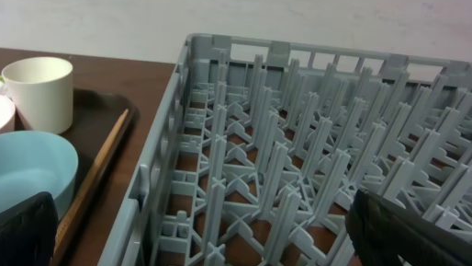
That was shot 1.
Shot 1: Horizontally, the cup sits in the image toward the left.
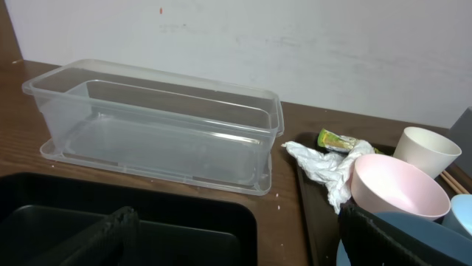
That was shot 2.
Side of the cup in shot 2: right.
